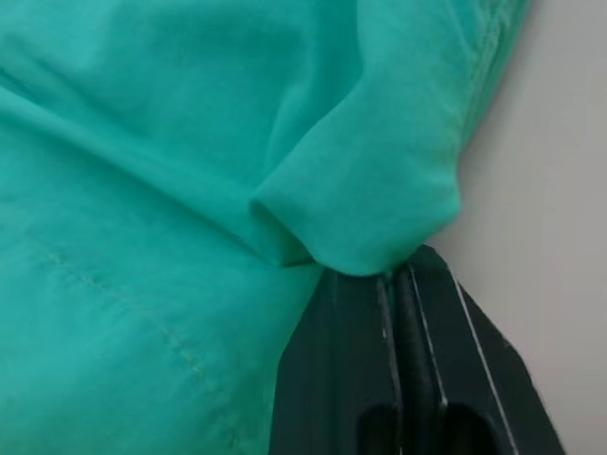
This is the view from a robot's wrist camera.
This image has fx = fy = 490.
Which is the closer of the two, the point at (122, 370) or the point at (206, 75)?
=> point at (122, 370)
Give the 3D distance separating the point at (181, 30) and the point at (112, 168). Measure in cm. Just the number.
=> 3.0
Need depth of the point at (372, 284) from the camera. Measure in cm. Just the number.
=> 7.0
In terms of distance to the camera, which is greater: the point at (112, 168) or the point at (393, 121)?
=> point at (112, 168)
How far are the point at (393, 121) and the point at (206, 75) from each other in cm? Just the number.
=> 4.4
